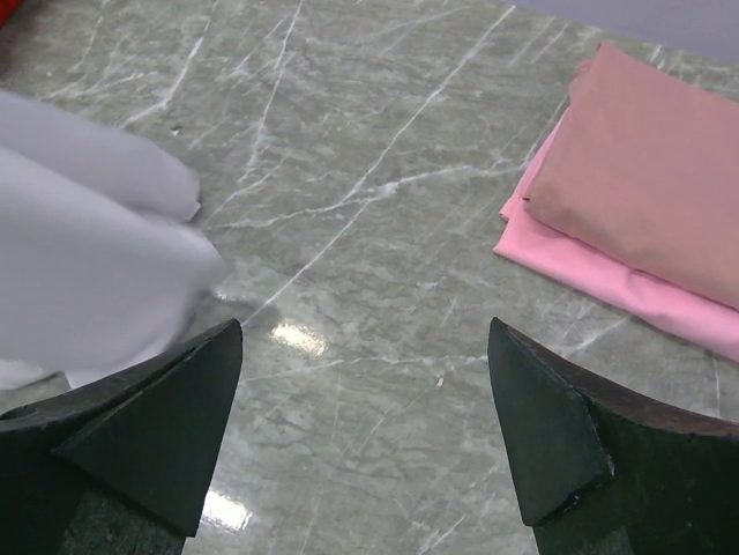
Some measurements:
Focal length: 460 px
| sensor-to-cloth at x=637, y=179 distance | 14.5 inches |
| sideways alignment to the cloth at x=637, y=179 | Right 8.5 inches |
